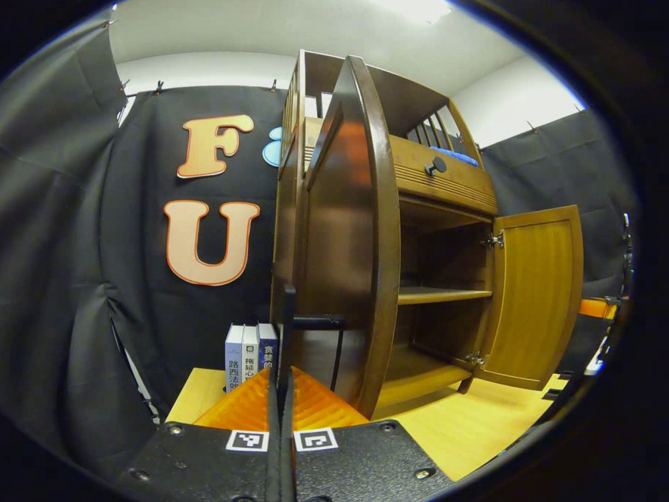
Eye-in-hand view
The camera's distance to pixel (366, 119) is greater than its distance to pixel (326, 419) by 6.3 cm.
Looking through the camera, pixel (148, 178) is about 60.2 cm away.
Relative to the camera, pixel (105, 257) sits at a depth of 49.6 cm.
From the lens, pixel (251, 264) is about 70.9 cm away.
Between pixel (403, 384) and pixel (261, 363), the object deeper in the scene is pixel (403, 384).
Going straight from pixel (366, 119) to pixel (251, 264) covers 65.6 cm.
